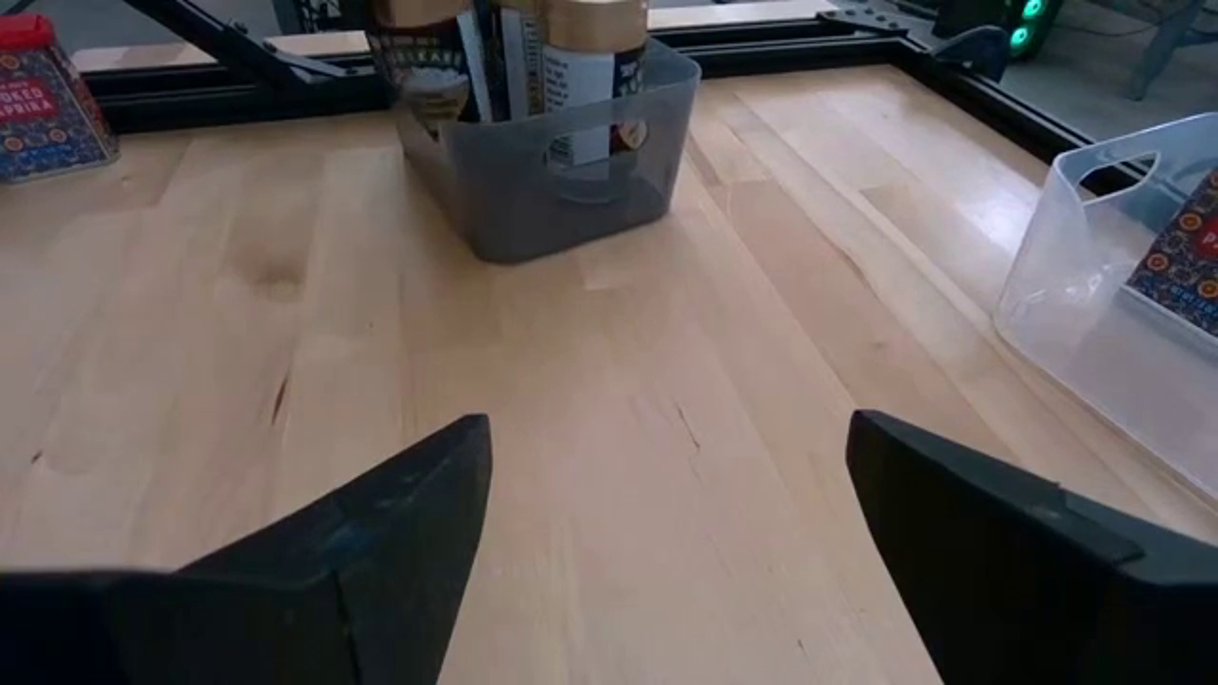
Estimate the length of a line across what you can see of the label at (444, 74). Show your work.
Real size ≈ 5.4 cm
Edge pixels: (391, 85), (483, 67)
Size in the image = √((483 − 391)² + (85 − 67)²) = 94 px
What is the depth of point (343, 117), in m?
0.466
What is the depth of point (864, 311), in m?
0.308
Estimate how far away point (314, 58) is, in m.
0.495
